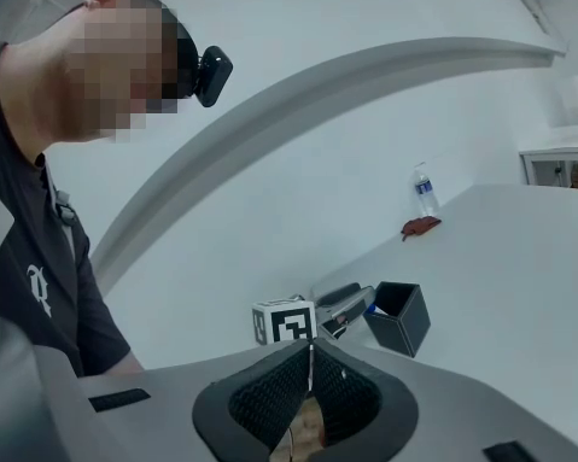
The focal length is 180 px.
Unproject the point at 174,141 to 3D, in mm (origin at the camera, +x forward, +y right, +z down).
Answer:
(533, -379, -300)

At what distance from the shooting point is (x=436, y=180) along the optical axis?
66.9 cm

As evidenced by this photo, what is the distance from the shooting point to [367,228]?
0.731 m

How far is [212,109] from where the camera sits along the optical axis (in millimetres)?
512

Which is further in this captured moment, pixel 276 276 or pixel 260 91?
pixel 276 276

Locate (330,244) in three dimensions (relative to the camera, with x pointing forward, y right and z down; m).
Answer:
(0.746, 0.171, 0.054)

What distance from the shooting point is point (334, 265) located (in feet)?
2.510

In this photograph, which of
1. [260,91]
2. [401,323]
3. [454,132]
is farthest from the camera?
[454,132]

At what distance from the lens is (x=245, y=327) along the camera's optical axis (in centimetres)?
82.3

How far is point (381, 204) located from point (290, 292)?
554 millimetres

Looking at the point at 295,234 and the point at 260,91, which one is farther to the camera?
the point at 295,234

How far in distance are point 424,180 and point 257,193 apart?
0.675 m

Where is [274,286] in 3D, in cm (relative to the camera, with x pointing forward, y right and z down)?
(78.3, -6.6, 24.5)

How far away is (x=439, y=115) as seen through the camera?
60.7 centimetres

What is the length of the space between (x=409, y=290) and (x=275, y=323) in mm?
261

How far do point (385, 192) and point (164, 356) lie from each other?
60.99 inches

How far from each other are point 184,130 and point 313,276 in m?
0.737

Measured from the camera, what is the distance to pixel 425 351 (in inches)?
9.68

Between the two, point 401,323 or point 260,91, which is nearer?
point 401,323

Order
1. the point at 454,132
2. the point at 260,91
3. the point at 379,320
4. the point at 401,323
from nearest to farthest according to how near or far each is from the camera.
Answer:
the point at 401,323 → the point at 379,320 → the point at 260,91 → the point at 454,132

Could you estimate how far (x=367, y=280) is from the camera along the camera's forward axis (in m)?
0.572

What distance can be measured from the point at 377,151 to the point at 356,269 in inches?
19.13

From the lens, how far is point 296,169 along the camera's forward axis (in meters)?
0.691
